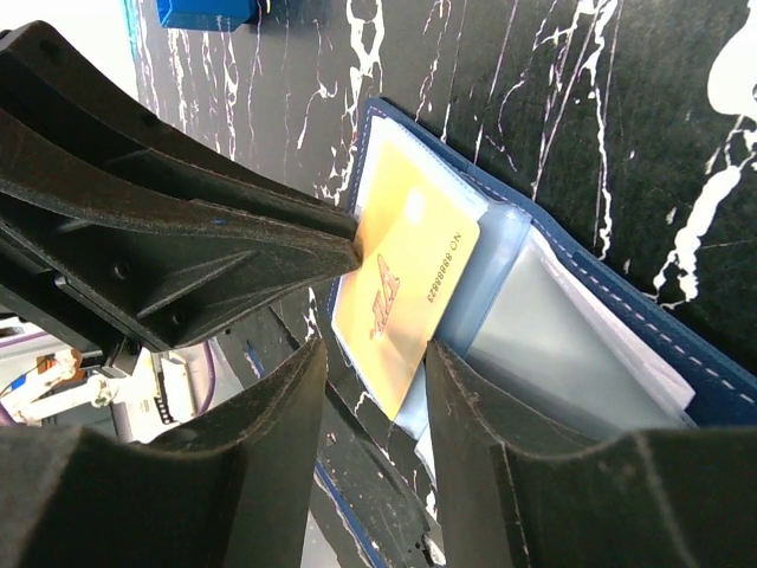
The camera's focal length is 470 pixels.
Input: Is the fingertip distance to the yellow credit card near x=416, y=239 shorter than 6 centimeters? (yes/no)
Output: Yes
